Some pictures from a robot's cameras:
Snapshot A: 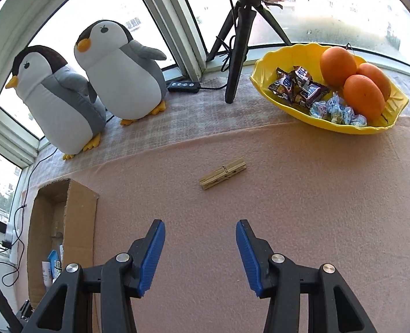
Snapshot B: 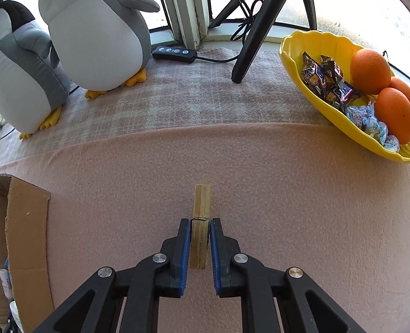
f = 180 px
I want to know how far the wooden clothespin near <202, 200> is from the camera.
In camera coordinates, the wooden clothespin near <202, 200> has a depth of 12.1 cm.
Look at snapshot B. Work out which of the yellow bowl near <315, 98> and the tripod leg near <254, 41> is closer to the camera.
Between the yellow bowl near <315, 98> and the tripod leg near <254, 41>, the one that comes first in depth is the yellow bowl.
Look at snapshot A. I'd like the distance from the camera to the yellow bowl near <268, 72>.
The camera sees the yellow bowl near <268, 72> at a depth of 24.4 cm.
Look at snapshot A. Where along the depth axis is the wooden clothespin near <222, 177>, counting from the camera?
The wooden clothespin near <222, 177> sits 21.1 cm from the camera.
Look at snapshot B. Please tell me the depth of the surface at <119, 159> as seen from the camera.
Measured from the camera, the surface at <119, 159> is 16.7 cm away.
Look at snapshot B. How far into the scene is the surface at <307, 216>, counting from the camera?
The distance between the lens and the surface at <307, 216> is 12.9 cm.
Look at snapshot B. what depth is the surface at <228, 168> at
From the look of it, the surface at <228, 168> is 15.2 cm from the camera.
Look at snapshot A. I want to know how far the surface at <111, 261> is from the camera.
The distance from the camera to the surface at <111, 261> is 6.6 cm.
